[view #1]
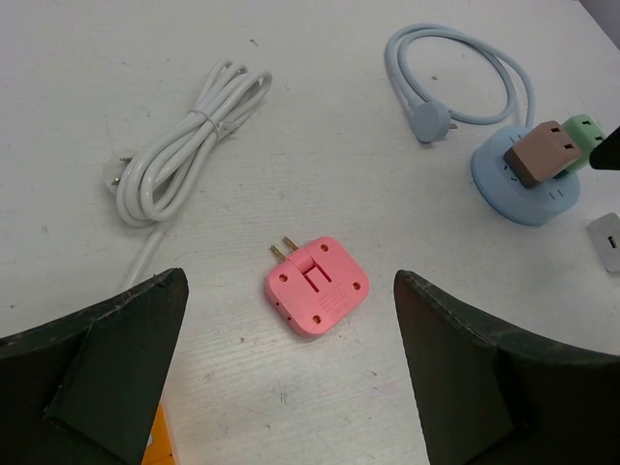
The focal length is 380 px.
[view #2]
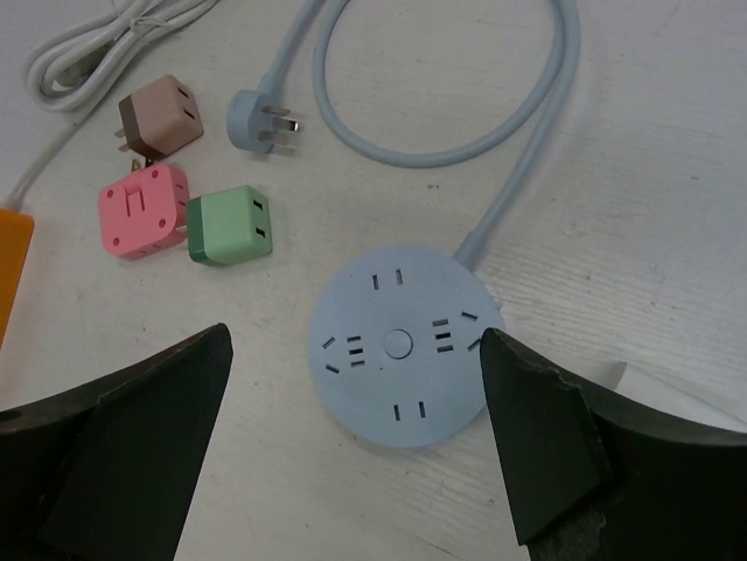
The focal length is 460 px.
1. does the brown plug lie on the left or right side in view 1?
right
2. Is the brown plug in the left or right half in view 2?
left
